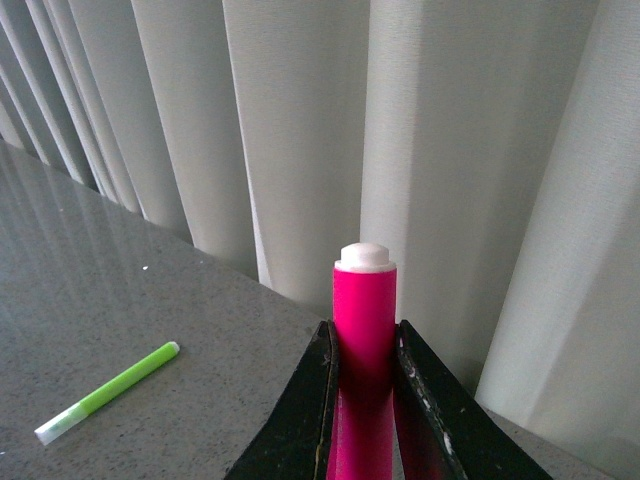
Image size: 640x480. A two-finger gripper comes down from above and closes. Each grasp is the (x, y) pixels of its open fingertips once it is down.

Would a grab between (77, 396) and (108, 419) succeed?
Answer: Yes

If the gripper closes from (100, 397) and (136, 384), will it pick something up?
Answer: No

